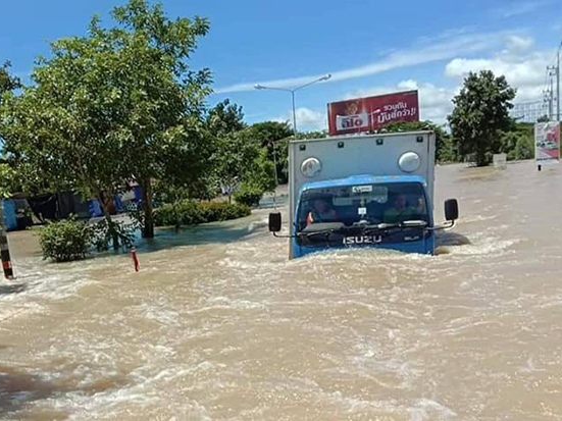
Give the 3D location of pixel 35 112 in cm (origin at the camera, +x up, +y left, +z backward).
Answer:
(253, 634, -1550)

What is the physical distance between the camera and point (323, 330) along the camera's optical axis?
257 inches

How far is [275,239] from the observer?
53.2ft

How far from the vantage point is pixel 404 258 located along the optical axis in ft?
29.2

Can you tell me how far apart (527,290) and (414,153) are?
3208mm

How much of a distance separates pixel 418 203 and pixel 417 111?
44.2 meters

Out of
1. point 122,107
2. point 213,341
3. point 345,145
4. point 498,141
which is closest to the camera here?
point 213,341

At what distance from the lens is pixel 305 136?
211ft

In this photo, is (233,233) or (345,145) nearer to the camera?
(345,145)

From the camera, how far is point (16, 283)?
477 inches

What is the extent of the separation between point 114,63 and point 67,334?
10.8 metres

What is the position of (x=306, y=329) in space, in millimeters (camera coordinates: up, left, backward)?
(-1332, -285, -6640)

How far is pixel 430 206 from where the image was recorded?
9.17 meters

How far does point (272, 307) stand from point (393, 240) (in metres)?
2.23

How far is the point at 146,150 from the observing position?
16499mm

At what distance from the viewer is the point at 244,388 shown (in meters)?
5.03

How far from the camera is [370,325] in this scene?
6.62 metres

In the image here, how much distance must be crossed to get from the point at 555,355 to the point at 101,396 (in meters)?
4.02

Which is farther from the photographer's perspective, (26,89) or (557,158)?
(557,158)

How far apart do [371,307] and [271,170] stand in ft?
111

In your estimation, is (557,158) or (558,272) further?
(557,158)

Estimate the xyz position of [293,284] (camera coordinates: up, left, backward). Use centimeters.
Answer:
(-111, -18, -887)

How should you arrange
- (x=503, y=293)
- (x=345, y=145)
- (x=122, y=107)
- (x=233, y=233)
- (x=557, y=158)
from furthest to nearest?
1. (x=557, y=158)
2. (x=233, y=233)
3. (x=122, y=107)
4. (x=345, y=145)
5. (x=503, y=293)
